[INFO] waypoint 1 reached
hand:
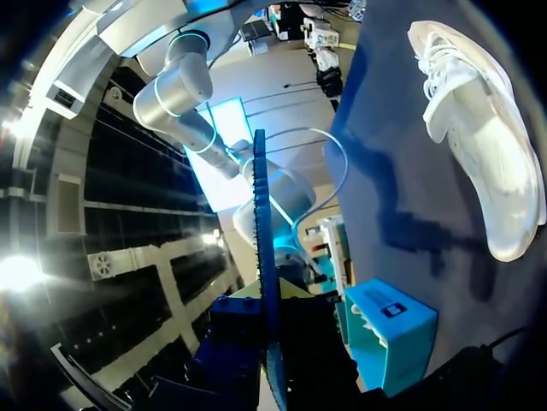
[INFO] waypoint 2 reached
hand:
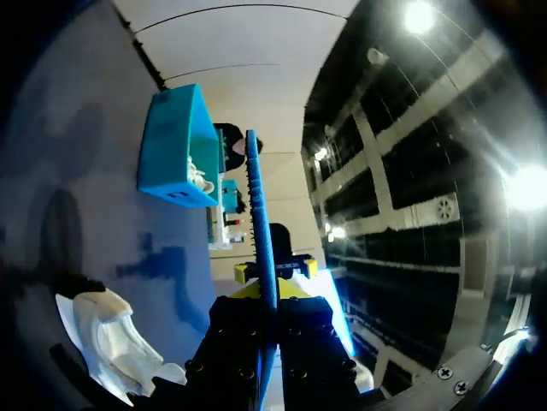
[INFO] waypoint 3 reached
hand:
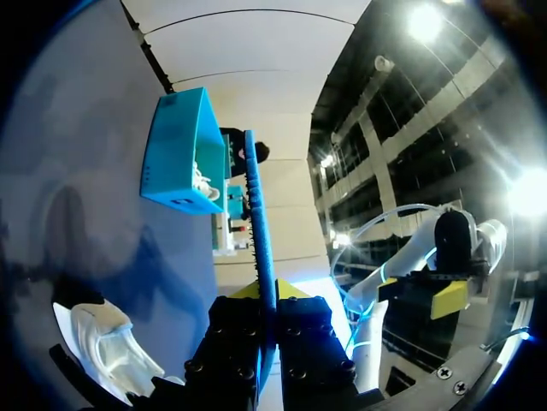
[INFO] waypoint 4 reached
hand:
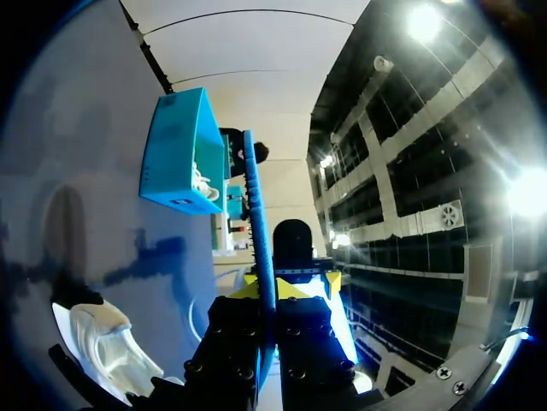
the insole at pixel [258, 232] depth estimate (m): 0.09
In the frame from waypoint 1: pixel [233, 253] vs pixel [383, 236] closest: pixel [383, 236]
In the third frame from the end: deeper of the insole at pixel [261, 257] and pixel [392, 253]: pixel [392, 253]
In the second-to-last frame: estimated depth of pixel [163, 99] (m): 0.37
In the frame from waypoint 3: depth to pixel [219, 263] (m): 2.18
